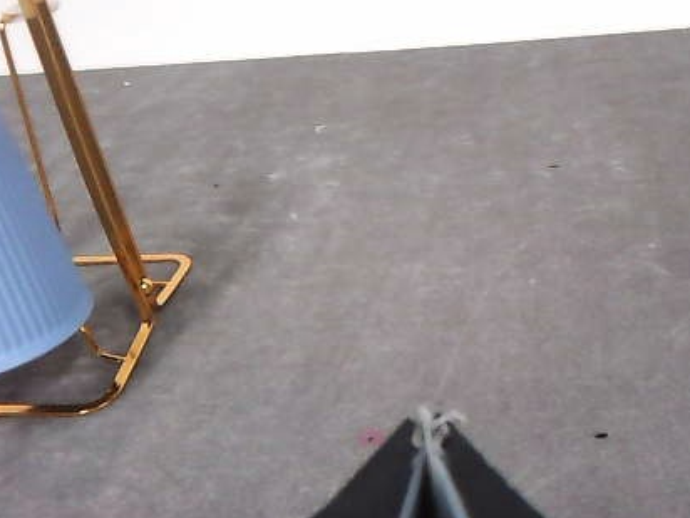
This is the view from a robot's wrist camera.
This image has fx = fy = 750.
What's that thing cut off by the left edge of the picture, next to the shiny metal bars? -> A light blue, ribbed, rounded object
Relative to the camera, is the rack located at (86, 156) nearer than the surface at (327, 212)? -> yes
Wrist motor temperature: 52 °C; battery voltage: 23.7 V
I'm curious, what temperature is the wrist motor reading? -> 52 °C
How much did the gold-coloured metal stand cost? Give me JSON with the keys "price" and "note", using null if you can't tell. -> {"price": null, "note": "The photo doesn't show what the stand cost, so I can't tell."}
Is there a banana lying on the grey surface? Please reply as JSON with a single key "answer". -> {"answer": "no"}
